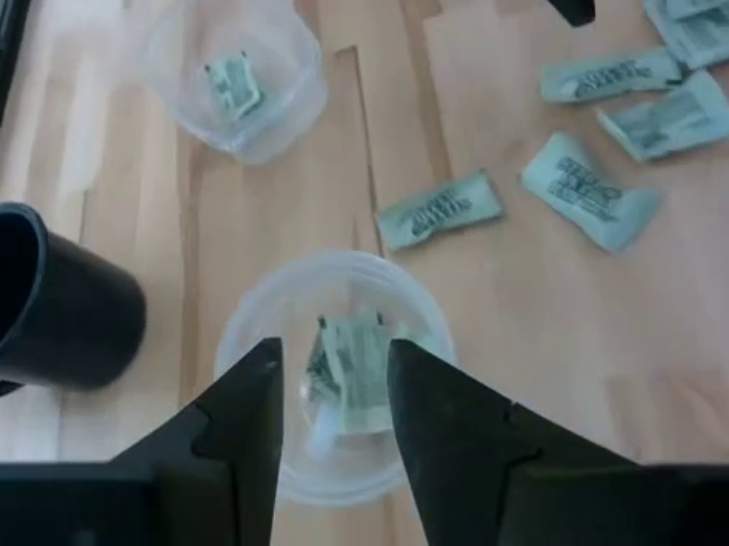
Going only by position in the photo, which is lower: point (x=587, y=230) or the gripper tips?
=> the gripper tips
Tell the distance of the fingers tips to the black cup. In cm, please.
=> ~19.4 centimetres
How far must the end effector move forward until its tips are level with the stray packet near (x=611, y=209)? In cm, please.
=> ~12.8 centimetres
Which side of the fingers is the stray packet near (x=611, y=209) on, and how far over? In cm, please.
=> 13.7 centimetres to the right
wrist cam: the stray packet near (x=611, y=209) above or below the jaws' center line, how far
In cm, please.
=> 0.5 centimetres up
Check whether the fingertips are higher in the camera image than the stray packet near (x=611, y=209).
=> no
